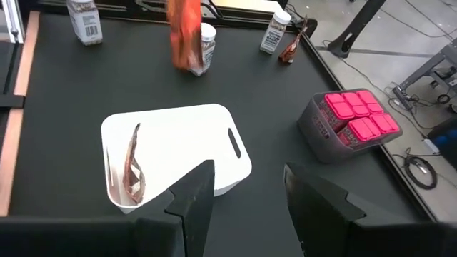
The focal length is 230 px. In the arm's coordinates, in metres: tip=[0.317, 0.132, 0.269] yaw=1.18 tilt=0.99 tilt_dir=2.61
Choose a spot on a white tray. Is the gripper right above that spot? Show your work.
White tray: at (183, 133)
Spot straight below the gripper: (197, 252)
Gap right in the picture ~ -0.043 m
Gap up in the picture ~ 0.175 m
Picture right, in the arm's axes = (cos(yaw), sin(yaw)) = (cos(1.18), sin(1.18)) = (0.381, 0.925)
Picture up, in the arm's axes = (-sin(yaw), cos(yaw)) = (-0.925, 0.381)
Move = gap right * picture right + gap up * picture up = -0.043 * (0.381, 0.925) + 0.175 * (-0.925, 0.381) = (-0.178, 0.027) m
Target = tip + move = (0.317, 0.132) + (-0.178, 0.027) = (0.139, 0.159) m
Length of the move = sqrt((-0.178)**2 + 0.027**2) = 0.180 m
Lined up (within 0.02 m)? 0.180 >= 0.02, so no
